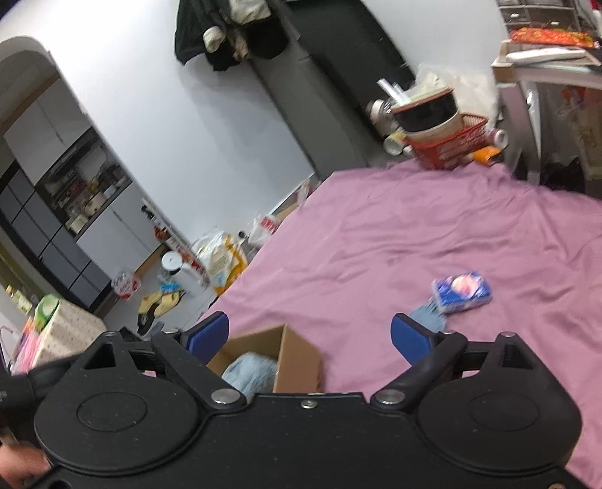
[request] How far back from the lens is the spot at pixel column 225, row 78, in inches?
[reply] 51.4
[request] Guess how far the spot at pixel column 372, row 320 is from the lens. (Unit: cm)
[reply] 39.4
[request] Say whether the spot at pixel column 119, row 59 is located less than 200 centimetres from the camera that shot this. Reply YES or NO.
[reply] YES
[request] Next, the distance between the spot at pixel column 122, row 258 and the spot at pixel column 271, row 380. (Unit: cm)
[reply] 248.0
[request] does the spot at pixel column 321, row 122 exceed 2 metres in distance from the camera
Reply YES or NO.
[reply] NO
